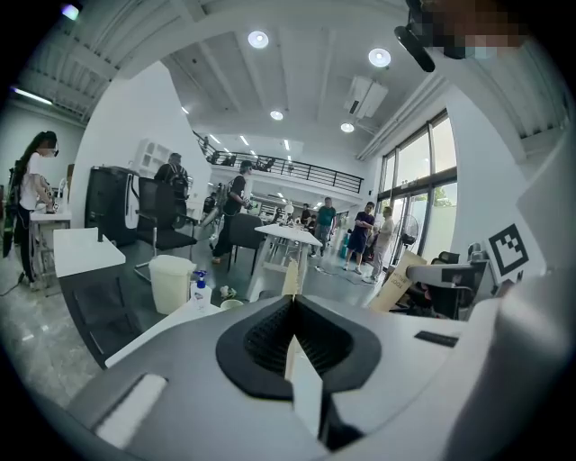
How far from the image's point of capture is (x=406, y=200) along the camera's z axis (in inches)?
121.32

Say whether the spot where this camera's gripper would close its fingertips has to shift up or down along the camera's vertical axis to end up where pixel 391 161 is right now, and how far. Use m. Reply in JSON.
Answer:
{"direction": "up", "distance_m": 2.609}

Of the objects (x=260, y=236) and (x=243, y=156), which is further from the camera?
(x=243, y=156)

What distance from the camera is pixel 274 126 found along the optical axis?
529.1cm

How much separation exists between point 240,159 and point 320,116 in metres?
4.197

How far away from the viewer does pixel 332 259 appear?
149.05 inches

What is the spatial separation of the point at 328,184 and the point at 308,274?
464.6 centimetres

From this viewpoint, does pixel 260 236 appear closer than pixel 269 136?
Yes

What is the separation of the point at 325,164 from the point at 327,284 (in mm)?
5338

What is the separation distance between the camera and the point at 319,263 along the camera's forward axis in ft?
10.339

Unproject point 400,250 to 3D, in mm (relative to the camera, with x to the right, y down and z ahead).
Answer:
(2974, 589, 3056)

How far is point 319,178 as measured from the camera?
5.783m

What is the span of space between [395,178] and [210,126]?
8.488 m

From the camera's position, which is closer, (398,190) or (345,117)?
(398,190)

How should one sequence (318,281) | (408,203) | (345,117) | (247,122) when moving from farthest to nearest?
(247,122), (345,117), (408,203), (318,281)

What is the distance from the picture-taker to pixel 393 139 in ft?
11.115

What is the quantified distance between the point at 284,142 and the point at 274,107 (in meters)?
1.688

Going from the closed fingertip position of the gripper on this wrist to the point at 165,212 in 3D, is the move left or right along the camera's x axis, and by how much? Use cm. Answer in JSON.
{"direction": "left", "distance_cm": 138.9}

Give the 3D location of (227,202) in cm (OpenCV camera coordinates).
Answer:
(-90.5, -38.9, 183.9)

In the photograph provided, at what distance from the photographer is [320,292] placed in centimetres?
173.7

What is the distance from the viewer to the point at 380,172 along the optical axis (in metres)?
4.513

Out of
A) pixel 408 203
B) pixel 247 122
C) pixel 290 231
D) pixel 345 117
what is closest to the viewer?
pixel 290 231

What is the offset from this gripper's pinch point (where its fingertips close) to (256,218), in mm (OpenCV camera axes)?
(-397, -176, 1419)

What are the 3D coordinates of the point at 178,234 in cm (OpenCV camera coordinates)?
(-120.5, 6.0, 123.0)

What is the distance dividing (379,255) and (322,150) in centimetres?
511.4

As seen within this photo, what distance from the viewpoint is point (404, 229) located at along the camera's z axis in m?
3.012

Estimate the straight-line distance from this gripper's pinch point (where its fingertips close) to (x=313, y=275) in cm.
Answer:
234.8
